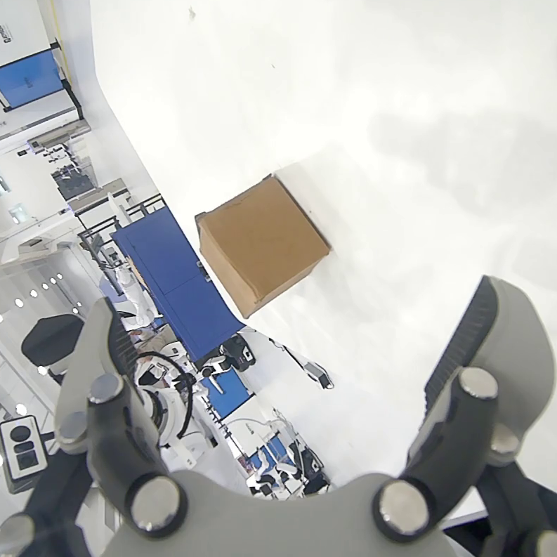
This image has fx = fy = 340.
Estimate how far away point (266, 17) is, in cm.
20.8
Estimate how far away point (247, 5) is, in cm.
21.5
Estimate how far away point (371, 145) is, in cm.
19.7
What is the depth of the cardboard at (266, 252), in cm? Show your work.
Actual size ~ 8.8 cm
Opposite edges: (232, 200), (289, 287)
Size in pixels = sqrt((289 - 232)**2 + (287 - 200)**2) = 104 px
Distance from the camera = focal length * actual size / size in pixels = 340 * 8.8 / 104 = 28.8 cm
